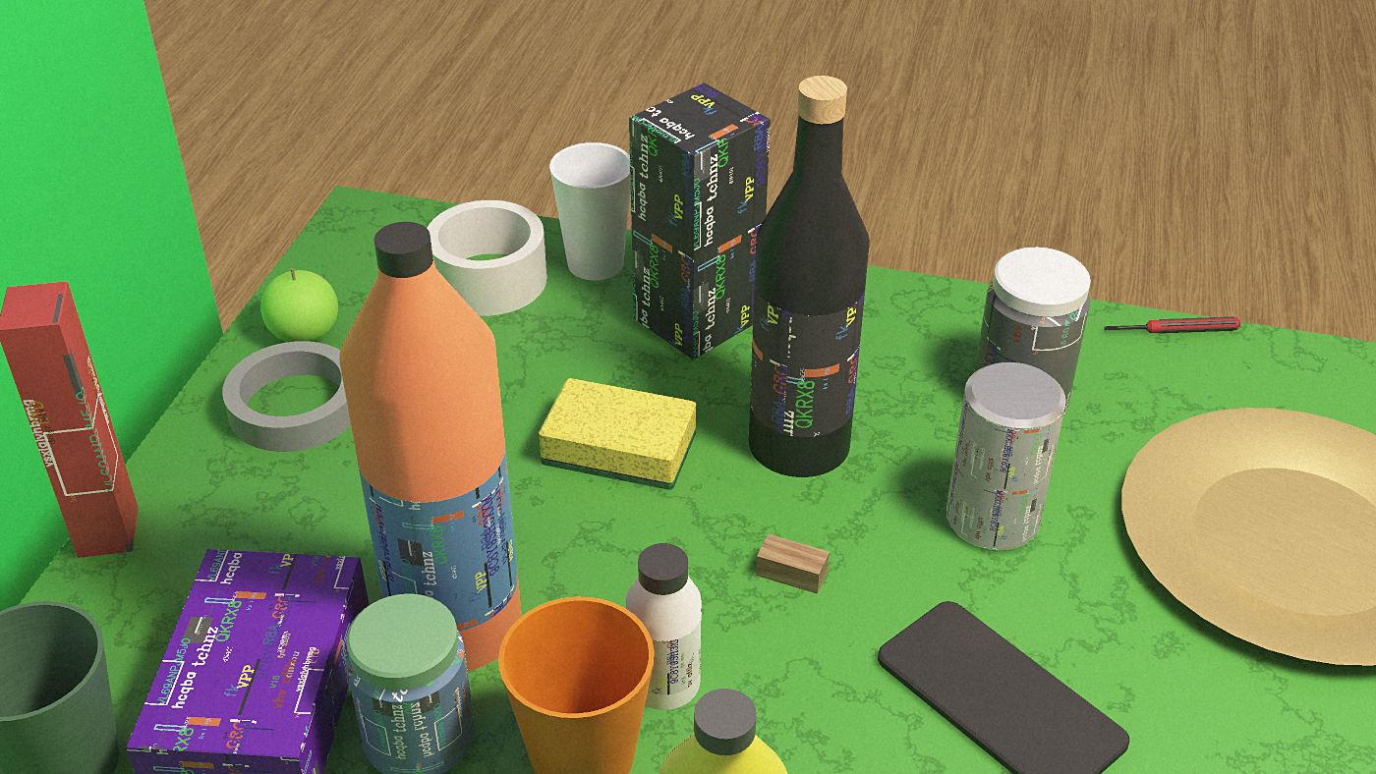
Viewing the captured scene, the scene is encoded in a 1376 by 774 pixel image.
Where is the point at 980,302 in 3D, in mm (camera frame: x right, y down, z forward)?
(243, -71, 1322)

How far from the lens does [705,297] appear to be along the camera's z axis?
123.2 centimetres

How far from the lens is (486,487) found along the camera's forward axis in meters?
0.939

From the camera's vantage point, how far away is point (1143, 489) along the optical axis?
1.134 meters

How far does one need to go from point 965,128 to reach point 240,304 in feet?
4.949

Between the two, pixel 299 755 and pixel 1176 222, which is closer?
pixel 299 755

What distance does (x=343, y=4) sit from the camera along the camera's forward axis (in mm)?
3728

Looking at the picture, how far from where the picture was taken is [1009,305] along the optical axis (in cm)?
113.8

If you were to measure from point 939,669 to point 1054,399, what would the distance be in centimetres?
19.2

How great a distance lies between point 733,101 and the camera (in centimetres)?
119.6

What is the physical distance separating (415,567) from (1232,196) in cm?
254.3

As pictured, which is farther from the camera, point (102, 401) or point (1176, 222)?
point (1176, 222)

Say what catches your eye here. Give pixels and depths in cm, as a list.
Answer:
- jar [410, 686]: 90.3 cm
- can [1004, 455]: 104.5 cm

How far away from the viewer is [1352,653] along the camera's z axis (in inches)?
40.17

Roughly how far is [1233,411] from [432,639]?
2.084 feet

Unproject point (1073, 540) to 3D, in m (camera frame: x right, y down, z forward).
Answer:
(0.270, 0.108, 1.116)

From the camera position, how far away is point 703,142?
3.779 feet

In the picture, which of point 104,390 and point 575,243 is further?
point 104,390
